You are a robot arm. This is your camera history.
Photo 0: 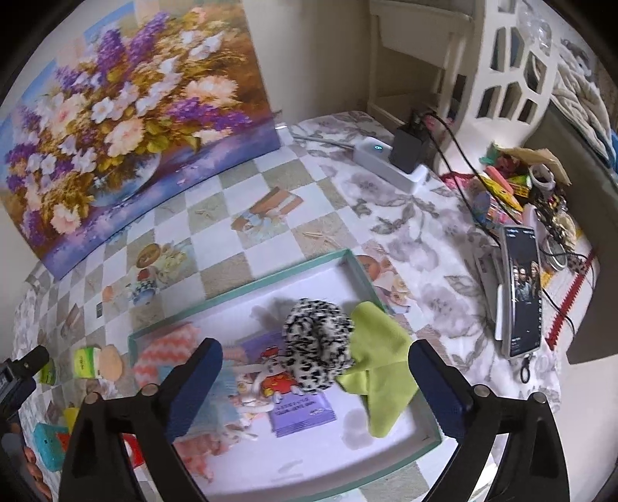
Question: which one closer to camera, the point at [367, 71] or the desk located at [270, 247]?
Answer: the desk located at [270, 247]

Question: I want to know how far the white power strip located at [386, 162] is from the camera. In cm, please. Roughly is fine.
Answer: about 31 centimeters

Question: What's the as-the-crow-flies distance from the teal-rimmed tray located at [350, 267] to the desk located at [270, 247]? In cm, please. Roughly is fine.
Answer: about 10 centimeters

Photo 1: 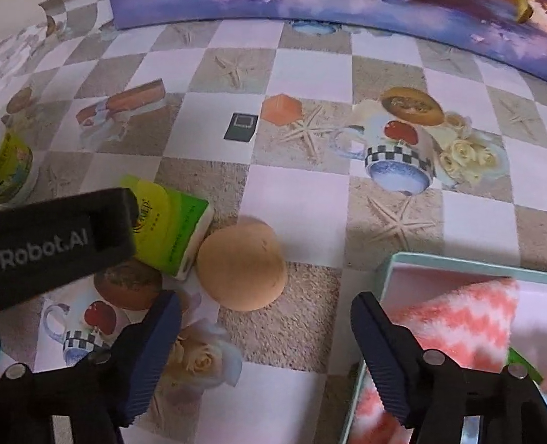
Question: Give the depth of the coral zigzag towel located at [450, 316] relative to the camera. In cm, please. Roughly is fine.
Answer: about 12 centimeters

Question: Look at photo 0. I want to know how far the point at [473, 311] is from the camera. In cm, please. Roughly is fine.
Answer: about 24 centimeters

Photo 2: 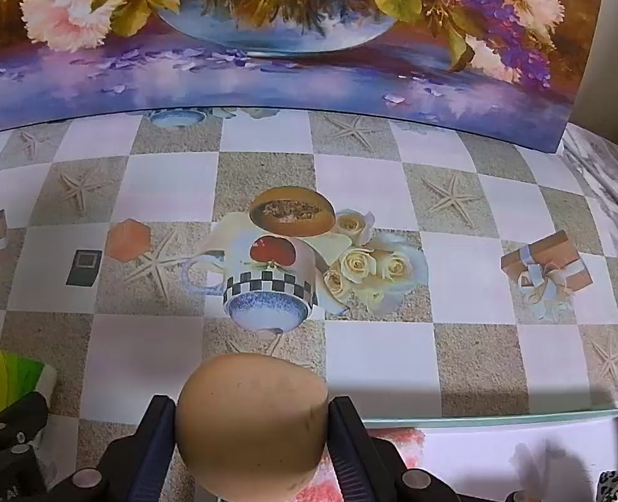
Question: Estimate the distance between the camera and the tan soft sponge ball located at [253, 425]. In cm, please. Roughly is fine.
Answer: about 10 centimeters

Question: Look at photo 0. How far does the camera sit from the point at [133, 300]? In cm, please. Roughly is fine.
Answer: about 27 centimeters

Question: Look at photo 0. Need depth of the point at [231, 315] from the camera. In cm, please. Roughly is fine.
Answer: about 26 centimeters

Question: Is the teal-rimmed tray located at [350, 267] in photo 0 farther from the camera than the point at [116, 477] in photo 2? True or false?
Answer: true

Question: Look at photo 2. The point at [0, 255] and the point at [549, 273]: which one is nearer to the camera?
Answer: the point at [0, 255]

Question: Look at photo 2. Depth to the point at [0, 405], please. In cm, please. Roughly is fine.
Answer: about 14 centimeters

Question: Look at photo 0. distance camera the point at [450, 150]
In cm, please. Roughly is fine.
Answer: about 30 centimeters

